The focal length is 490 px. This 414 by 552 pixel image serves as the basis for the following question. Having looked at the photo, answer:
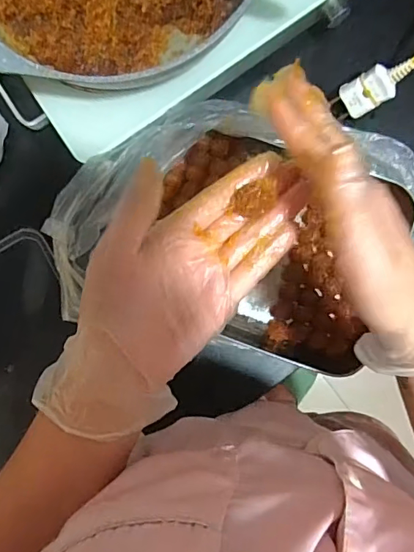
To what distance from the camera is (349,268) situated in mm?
248

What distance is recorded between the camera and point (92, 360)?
267 mm

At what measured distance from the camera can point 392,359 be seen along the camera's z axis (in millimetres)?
282

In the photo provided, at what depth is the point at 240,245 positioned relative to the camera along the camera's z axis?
0.977 ft

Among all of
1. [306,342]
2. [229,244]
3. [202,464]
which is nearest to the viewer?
[202,464]

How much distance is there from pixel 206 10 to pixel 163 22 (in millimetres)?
43

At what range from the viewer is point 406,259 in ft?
0.81

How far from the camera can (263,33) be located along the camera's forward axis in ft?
1.57

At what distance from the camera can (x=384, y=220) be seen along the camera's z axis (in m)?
0.25

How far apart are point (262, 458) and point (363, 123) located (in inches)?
15.48

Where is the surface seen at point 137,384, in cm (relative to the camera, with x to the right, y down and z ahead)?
(-3.9, 6.0, 27.2)

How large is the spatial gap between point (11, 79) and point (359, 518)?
19.22 inches

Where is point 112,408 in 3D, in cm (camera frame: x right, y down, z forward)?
(-5.3, 7.4, 27.3)

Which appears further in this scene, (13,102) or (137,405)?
(13,102)

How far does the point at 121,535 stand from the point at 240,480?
6.7cm

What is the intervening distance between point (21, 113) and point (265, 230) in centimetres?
34.2

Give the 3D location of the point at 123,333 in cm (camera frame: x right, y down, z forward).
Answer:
(-4.6, 3.2, 26.8)

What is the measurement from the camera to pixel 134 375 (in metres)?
0.27

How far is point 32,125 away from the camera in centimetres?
50.0

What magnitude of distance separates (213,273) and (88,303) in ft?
0.25

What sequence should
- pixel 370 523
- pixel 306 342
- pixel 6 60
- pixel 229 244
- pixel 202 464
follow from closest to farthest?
1. pixel 370 523
2. pixel 202 464
3. pixel 229 244
4. pixel 6 60
5. pixel 306 342

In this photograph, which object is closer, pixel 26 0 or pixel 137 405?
pixel 137 405

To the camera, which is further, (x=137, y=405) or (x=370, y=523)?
(x=137, y=405)
